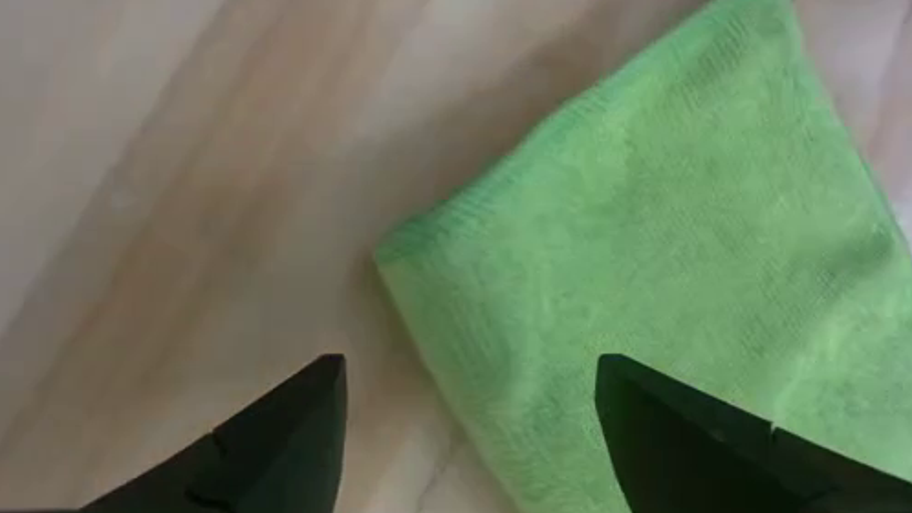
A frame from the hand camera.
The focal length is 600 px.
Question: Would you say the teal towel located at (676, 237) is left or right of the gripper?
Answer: Right for the teal towel located at (676, 237).

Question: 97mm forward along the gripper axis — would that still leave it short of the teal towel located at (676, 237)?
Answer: no

